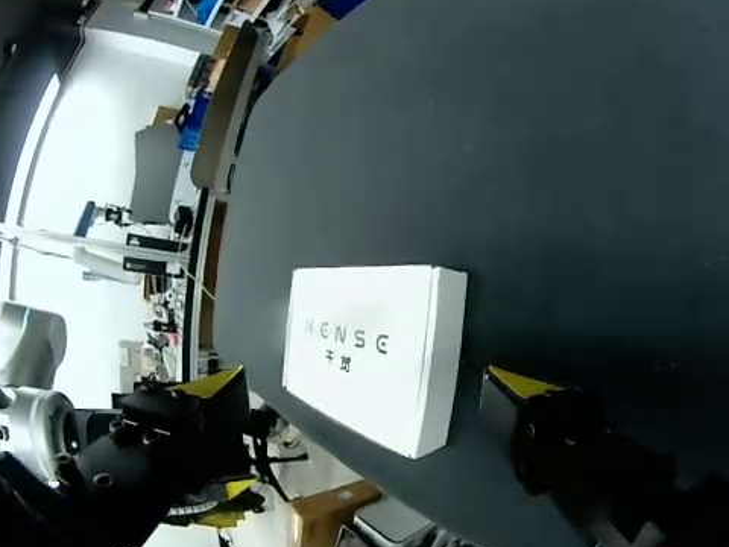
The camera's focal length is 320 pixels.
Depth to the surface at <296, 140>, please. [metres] The camera is 0.506 m from the surface at <296, 140>.
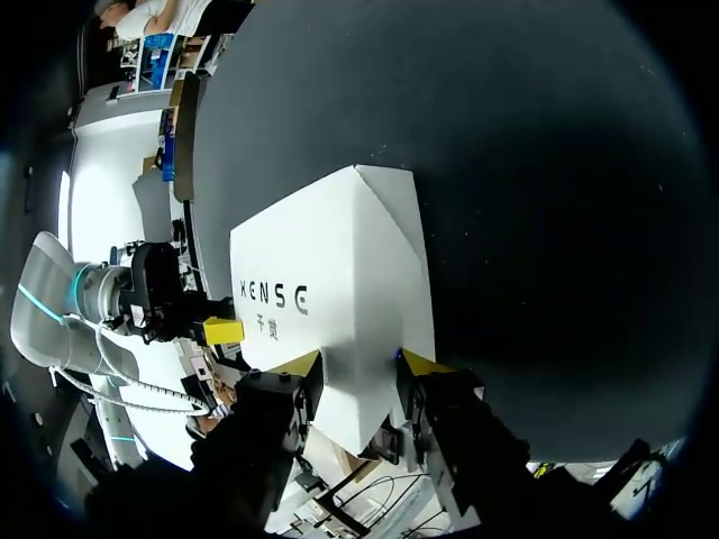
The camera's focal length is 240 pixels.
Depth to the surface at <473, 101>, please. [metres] The camera is 0.084 m from the surface at <473, 101>.
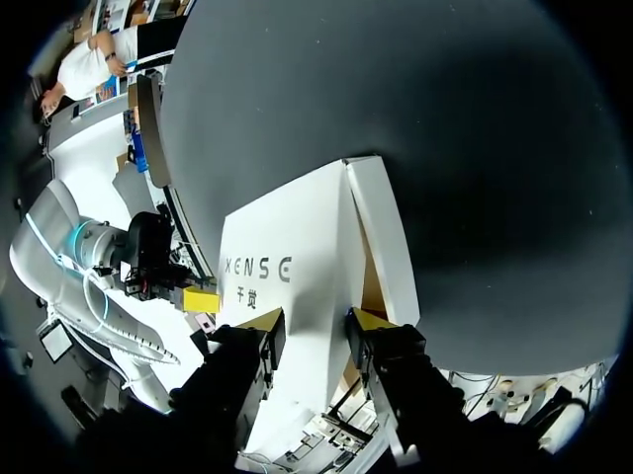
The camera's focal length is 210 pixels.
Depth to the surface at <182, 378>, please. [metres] The camera is 2.304 m from the surface at <182, 378>.
